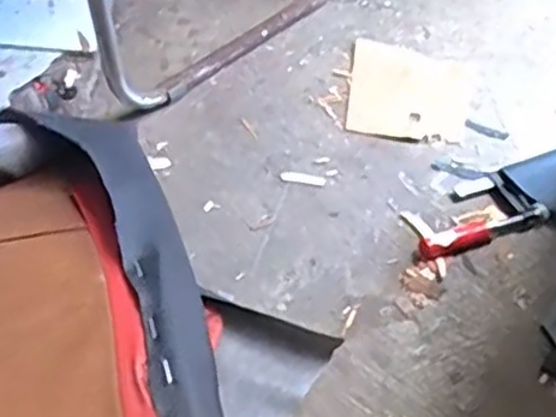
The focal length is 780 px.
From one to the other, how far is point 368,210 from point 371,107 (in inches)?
6.18

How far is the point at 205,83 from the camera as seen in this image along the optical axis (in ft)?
3.18

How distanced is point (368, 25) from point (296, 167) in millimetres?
275

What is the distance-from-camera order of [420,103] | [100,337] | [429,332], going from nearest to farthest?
[100,337], [429,332], [420,103]

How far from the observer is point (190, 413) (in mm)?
299

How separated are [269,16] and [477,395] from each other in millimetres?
568

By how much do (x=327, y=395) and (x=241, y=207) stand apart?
238 millimetres

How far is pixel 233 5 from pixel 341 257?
429 mm

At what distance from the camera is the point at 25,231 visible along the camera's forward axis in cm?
38.1

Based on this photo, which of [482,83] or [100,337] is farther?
[482,83]

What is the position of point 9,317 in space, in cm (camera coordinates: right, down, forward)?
(-11.8, 4.8, 33.5)

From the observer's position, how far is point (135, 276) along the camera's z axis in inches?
13.59

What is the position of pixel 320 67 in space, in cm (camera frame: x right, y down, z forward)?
(5.4, -18.2, 101.3)

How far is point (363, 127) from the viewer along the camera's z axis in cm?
95.7

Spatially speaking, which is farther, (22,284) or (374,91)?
(374,91)

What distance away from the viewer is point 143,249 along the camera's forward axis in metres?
0.35

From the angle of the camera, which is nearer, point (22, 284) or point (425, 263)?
point (22, 284)

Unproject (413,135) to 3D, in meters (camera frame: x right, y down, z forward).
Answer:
(0.163, -0.089, 0.958)

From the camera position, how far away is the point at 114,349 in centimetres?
32.0

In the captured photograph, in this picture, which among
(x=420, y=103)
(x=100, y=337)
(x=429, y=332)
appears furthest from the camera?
(x=420, y=103)

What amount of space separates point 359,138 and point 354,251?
16.4 cm

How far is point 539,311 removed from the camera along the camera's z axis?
82.1cm

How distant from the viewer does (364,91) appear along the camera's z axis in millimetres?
991
